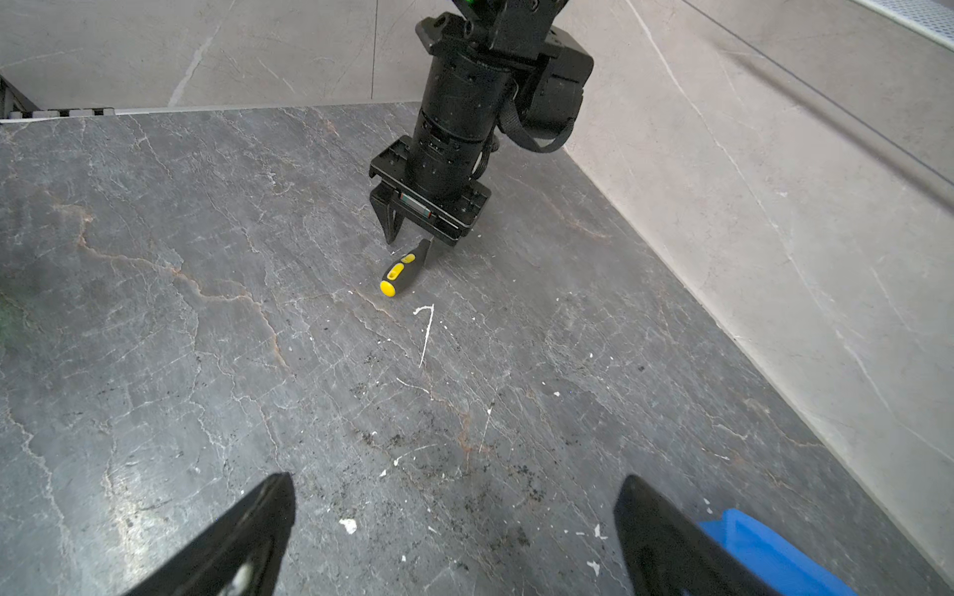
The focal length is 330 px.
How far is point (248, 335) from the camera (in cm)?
29.0
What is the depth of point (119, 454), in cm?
22.8
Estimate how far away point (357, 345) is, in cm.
31.1
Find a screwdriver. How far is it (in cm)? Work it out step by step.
Location: (399, 276)
Endpoints: (382, 291), (428, 249)
Size in the image = √((428 − 382)² + (291 − 249)²) = 62 px
Physical size ≈ 6.8 cm
Distance from the camera = focal length × physical size / size in the image = 330 × 6.8 / 62 = 36.2 cm
